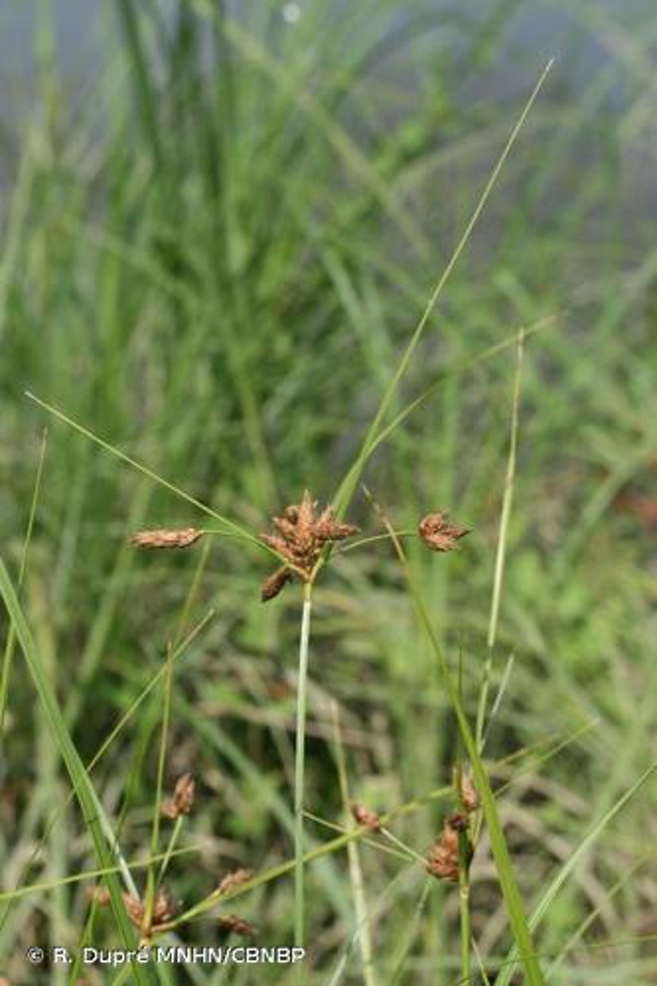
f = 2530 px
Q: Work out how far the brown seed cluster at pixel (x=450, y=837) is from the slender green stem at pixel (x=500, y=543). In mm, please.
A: I'd say 92 mm.
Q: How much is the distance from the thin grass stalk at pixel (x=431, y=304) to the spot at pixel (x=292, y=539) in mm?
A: It comes to 81 mm.
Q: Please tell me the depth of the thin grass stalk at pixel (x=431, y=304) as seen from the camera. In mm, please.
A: I'd estimate 641 mm.
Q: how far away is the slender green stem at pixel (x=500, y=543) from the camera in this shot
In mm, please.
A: Roughly 679 mm.
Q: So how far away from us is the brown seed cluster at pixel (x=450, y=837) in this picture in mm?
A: Roughly 622 mm.
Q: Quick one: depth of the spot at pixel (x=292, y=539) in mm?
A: Depth: 597 mm.
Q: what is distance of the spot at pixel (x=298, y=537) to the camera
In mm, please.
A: Its depth is about 596 mm.
